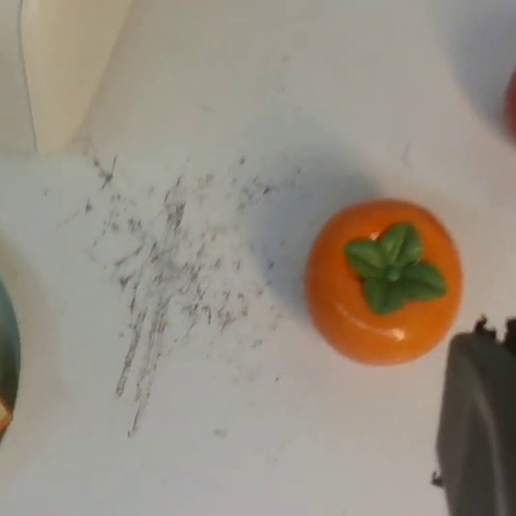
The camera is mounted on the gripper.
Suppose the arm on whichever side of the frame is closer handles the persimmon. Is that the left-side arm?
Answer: No.
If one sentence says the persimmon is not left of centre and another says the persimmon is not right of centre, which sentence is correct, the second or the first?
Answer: The first.
